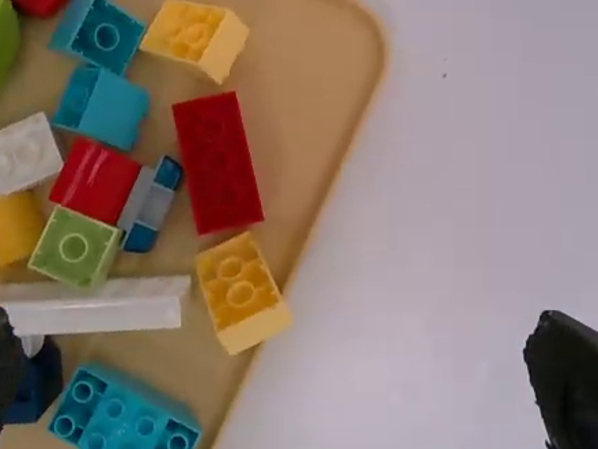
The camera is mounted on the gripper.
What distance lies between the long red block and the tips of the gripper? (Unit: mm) 165
